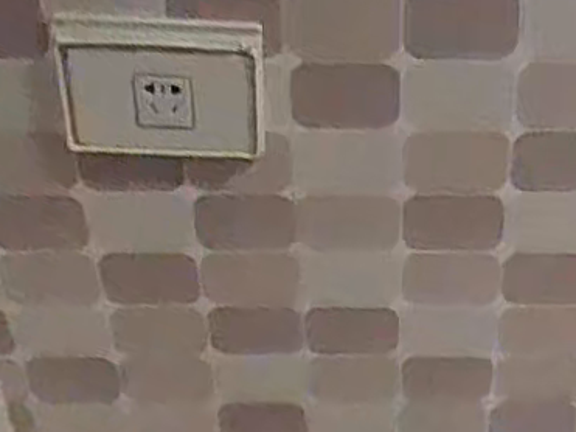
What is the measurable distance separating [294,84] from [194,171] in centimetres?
9.9

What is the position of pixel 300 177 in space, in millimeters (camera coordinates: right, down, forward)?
(9, -27, 681)

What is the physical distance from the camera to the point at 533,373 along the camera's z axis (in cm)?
75.8

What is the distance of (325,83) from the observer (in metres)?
0.639

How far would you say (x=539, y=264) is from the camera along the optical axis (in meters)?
0.705

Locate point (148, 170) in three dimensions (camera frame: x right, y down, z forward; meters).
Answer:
(-0.096, -0.032, 0.690)

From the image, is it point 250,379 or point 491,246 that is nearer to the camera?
point 491,246

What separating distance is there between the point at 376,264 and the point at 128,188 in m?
0.187

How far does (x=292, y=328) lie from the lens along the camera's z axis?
2.489 feet

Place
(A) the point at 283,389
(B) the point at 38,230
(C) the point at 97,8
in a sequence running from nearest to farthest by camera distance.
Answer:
(C) the point at 97,8
(B) the point at 38,230
(A) the point at 283,389

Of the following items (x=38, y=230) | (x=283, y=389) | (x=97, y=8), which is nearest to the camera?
(x=97, y=8)

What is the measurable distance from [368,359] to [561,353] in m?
0.153

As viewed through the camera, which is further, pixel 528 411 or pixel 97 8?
pixel 528 411

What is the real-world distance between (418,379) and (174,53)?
325 millimetres

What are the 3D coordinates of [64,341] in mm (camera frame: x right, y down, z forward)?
(-176, 99, 789)

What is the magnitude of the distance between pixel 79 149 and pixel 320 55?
0.183 metres

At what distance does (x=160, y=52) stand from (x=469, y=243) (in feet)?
0.835

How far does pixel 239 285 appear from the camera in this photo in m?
0.738

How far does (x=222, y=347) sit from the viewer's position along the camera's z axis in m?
0.779

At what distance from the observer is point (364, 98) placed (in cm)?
64.2

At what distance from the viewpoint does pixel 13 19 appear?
0.645 metres

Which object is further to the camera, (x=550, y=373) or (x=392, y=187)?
(x=550, y=373)

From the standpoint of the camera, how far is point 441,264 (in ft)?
2.332
